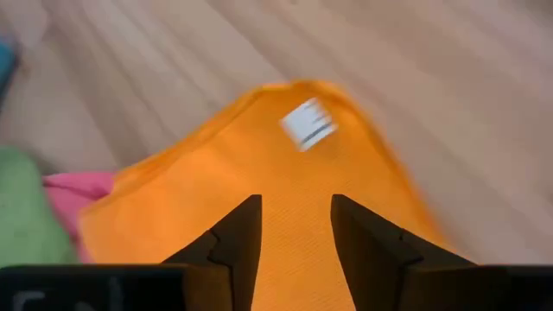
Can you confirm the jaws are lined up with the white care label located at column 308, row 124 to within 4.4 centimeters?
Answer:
yes
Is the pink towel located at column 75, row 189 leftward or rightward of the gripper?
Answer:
Easy: left.
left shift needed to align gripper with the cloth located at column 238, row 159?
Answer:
yes
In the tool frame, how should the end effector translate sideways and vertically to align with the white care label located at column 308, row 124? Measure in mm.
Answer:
The gripper should go 7 millimeters to the right and 21 millimeters up.
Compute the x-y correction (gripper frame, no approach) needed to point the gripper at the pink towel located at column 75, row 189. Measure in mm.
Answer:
The in-plane displacement from the gripper axis to the pink towel located at column 75, row 189 amounts to 159 millimeters to the left and 40 millimeters down.
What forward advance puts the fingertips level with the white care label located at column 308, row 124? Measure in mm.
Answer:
Estimated 43 millimeters.
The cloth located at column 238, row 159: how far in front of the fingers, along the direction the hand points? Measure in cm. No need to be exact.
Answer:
7 centimeters along the approach axis.
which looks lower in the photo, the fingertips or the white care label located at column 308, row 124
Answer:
The fingertips are lower in the photo.
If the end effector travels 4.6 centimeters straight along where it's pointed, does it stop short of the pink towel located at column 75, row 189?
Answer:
yes
